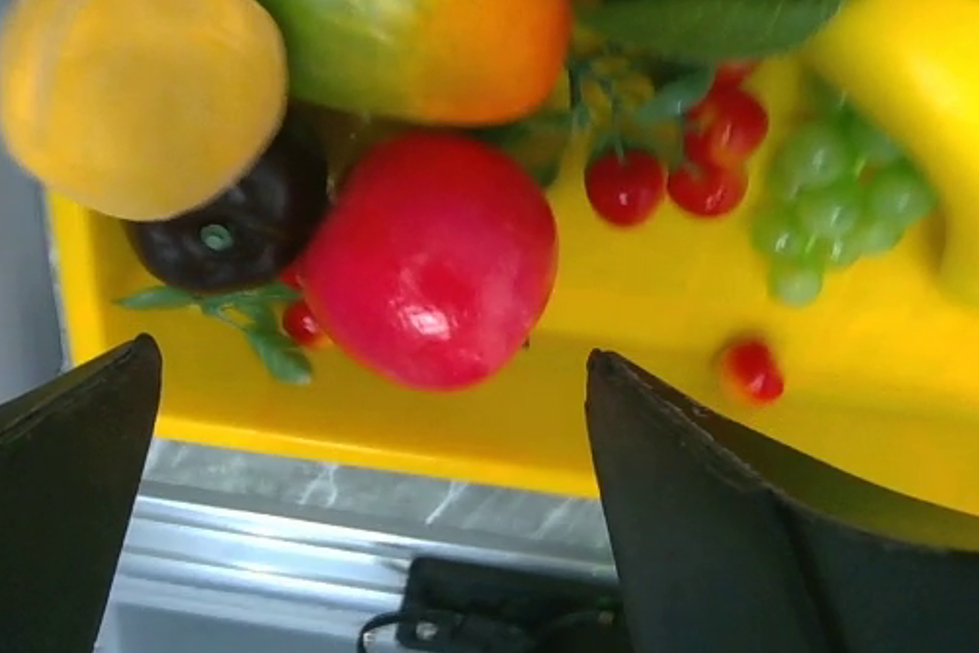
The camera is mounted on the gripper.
If this photo were turned upside down, would the red fruit at pixel (428, 261) show up to the left or right of the orange-yellow fruit at pixel (137, 83)?
=> Left.
If a visual-servo error is the orange-yellow fruit at pixel (137, 83)'s pixel position minus the red fruit at pixel (428, 261)'s, does the x part of that error point right or left?
=> Left.
If the items were listed from top to bottom as they appear in the image, would the orange-yellow fruit at pixel (137, 83) come after the red fruit at pixel (428, 261)?
=> No.
